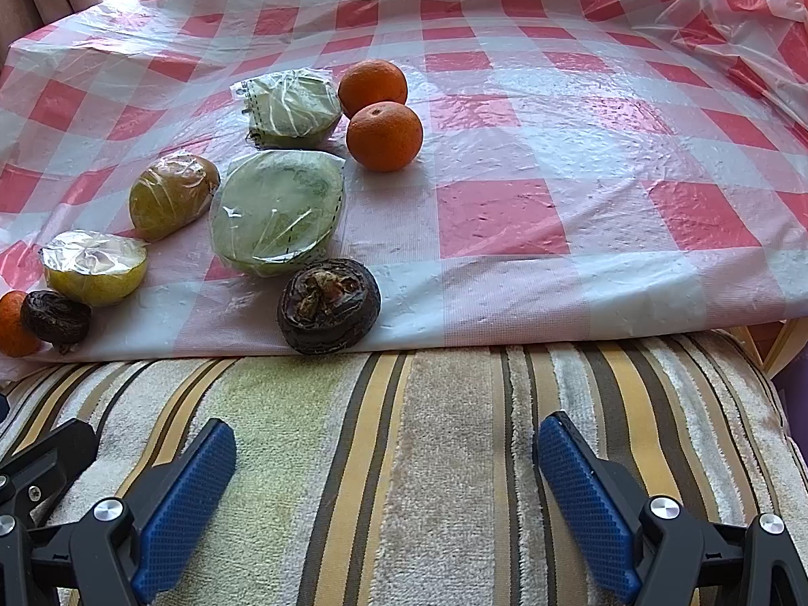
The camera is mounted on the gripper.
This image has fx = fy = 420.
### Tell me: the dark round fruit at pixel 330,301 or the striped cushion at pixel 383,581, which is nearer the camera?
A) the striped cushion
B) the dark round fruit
A)

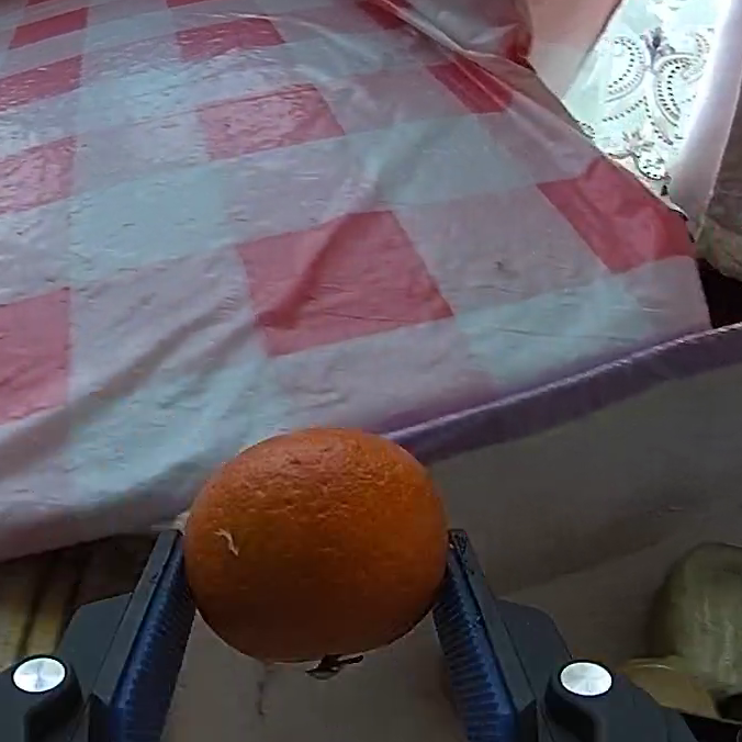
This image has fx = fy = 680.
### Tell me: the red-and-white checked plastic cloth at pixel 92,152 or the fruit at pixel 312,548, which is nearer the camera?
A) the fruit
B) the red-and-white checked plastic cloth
A)

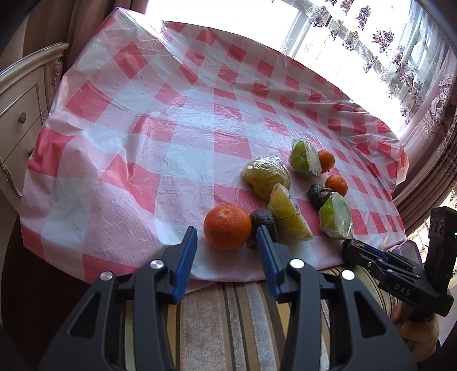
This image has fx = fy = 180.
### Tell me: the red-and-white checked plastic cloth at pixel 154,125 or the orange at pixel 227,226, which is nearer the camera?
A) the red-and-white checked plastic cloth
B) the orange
B)

